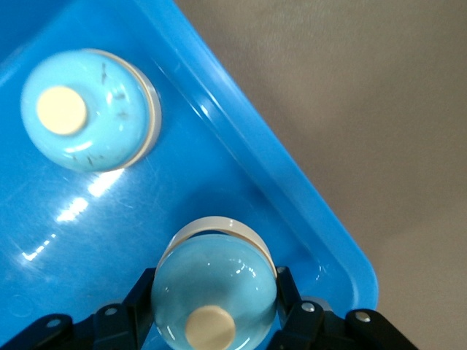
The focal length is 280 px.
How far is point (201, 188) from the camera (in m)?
0.171
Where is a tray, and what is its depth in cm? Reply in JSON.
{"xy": [82, 235], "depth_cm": 17.7}
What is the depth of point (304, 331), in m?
0.094
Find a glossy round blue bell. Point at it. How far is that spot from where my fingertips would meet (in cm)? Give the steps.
Where the fingertips would meet: at (216, 278), depth ≈ 16.4 cm
Glossy round blue bell: at (91, 106), depth ≈ 12.3 cm
Ahead = object depth − fingertip depth = 12.3 − 16.4 = -4.1 cm
Right of the fingertips ≈ -5.2 cm
Down from the fingertips ≈ -9.0 cm
Distance = √(ahead² + right² + down²) = √((-4.1)² + (-5.2)² + (-9.0)²) = 11.2 cm
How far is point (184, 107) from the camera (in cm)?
16.1
